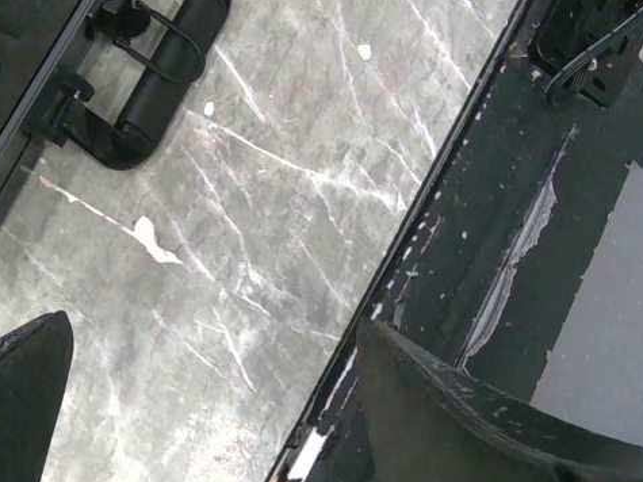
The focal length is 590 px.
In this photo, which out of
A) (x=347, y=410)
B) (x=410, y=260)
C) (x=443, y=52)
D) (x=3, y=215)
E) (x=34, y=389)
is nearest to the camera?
(x=34, y=389)

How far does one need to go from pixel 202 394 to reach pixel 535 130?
27.3cm

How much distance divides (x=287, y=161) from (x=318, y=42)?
0.255ft

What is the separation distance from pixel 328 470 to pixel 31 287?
192mm

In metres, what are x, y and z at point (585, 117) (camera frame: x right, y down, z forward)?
(0.173, -0.082, 0.419)

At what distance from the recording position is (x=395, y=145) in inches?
14.63

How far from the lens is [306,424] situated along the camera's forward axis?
12.98 inches

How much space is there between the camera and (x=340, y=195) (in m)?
0.354

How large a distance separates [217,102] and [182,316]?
0.124 meters

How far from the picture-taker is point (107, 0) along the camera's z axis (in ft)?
0.871

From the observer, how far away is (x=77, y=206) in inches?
11.78

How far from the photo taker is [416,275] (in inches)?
14.36

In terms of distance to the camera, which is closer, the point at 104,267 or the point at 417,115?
the point at 104,267

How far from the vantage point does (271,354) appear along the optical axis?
1.076ft

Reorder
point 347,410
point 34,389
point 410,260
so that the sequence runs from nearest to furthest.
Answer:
point 34,389 < point 347,410 < point 410,260

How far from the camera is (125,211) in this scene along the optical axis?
1.010 ft

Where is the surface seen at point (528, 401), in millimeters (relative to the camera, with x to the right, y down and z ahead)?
(126, 99, 378)

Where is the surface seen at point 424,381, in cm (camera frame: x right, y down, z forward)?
(1.7, 2.4, 10.2)

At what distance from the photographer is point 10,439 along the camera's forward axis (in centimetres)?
10.2

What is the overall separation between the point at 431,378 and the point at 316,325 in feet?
0.781

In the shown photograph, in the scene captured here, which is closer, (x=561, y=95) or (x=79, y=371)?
(x=79, y=371)

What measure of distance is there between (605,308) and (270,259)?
0.228 metres

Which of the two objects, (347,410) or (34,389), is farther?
(347,410)
